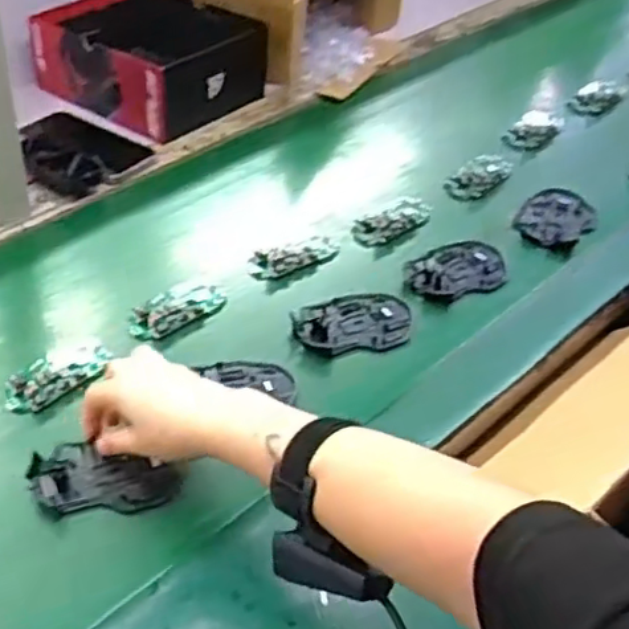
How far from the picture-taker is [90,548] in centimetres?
52.7

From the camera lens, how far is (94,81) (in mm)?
992

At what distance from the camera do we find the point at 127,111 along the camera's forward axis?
96.7 centimetres

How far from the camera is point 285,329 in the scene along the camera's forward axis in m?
0.749

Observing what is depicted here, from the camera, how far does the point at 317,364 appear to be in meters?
0.716

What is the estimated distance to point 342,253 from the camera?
33.11 inches

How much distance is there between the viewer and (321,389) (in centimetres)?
69.8

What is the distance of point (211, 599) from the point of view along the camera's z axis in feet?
1.666

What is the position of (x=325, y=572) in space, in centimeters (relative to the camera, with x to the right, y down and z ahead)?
(0.6, 15.4, 46.5)

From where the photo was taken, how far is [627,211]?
3.167 ft

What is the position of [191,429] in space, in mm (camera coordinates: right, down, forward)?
(-80, 75, 504)
